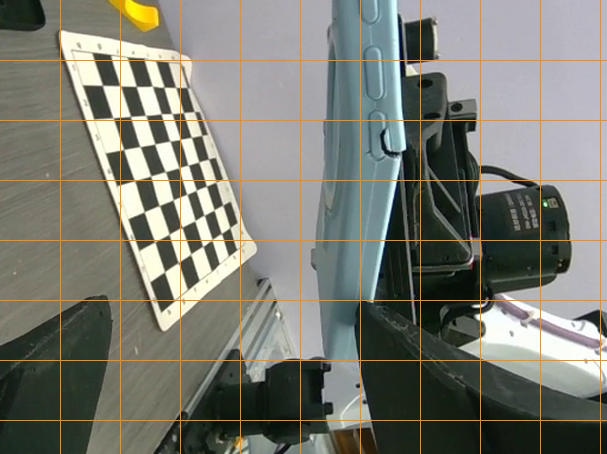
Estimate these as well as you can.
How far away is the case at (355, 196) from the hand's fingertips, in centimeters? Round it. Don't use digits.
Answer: Five centimetres
